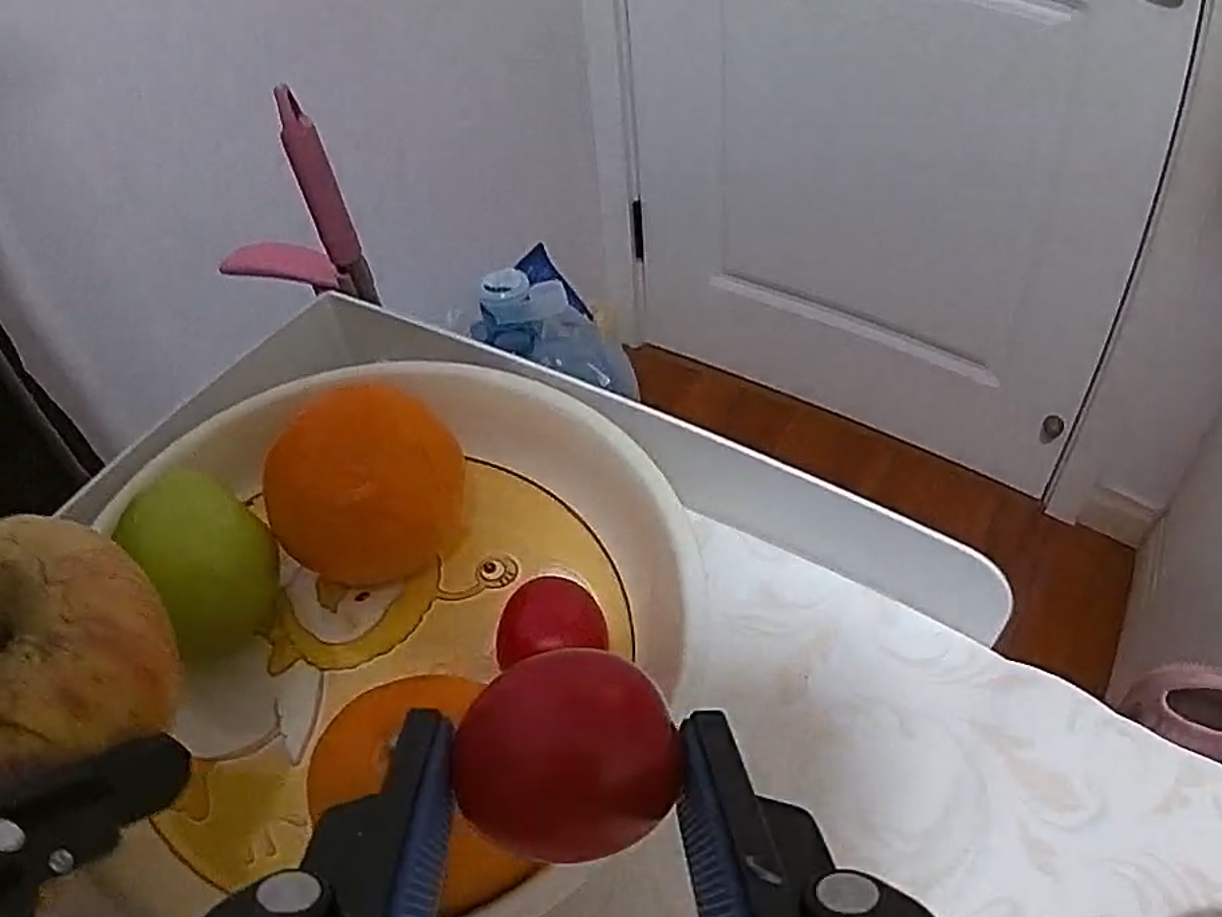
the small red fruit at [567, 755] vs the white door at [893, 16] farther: the white door
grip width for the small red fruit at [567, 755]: 3.1 cm
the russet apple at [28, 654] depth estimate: 13.6 cm
